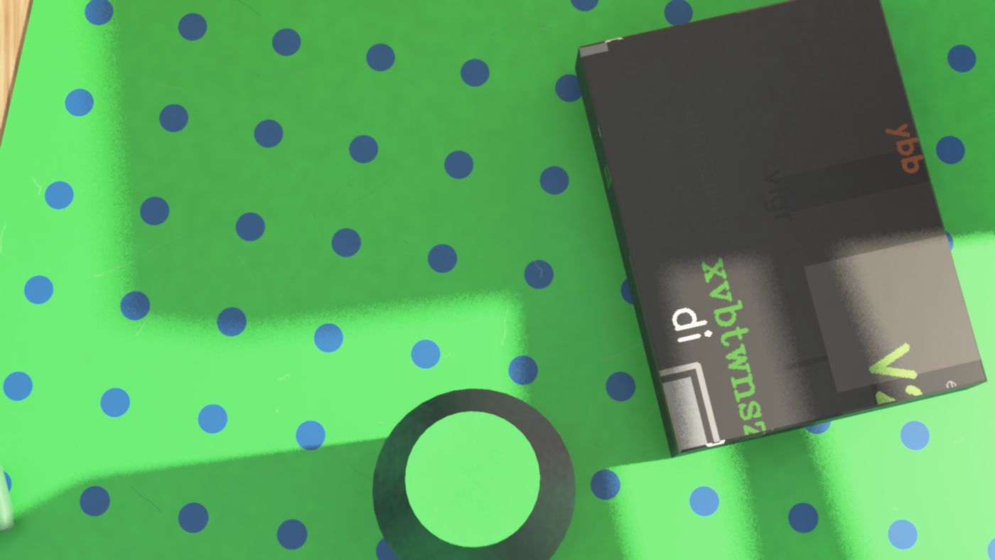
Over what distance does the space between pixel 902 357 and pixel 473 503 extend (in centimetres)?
19.3

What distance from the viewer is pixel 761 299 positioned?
522mm

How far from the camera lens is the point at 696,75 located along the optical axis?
0.535 metres

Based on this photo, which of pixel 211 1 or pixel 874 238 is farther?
pixel 211 1

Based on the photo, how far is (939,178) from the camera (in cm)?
55.5

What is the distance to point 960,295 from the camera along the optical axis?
0.523 metres

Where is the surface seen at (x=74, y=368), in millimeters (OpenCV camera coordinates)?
(-135, 28, 542)

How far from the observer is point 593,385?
54.2 cm

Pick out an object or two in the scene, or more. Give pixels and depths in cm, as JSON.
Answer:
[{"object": "bottle", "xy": [474, 480], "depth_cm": 38.0}]

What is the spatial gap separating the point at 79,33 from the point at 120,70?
19 millimetres

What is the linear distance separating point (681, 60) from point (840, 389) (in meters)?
0.114

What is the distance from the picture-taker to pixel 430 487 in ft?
1.245

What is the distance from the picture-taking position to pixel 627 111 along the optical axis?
0.532m

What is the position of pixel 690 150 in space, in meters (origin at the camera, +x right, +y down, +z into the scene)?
(0.060, -0.040, 0.530)

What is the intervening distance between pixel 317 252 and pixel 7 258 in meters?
0.100

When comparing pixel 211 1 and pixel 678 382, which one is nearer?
pixel 678 382

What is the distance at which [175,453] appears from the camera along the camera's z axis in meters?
0.538
